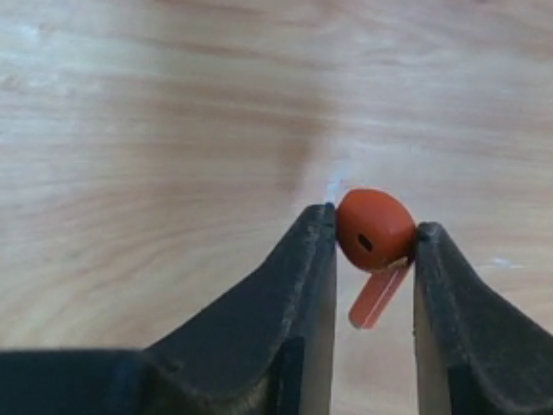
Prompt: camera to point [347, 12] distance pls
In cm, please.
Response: Around 17 centimeters.

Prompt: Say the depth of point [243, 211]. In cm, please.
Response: Maybe 19 centimeters.

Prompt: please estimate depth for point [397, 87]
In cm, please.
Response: 18 centimeters.

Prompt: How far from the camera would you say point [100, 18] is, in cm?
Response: Depth: 16 centimeters.

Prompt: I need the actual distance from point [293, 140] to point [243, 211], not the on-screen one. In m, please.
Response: My estimate is 0.02 meters.

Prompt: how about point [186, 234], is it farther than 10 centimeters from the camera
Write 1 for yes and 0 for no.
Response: 1

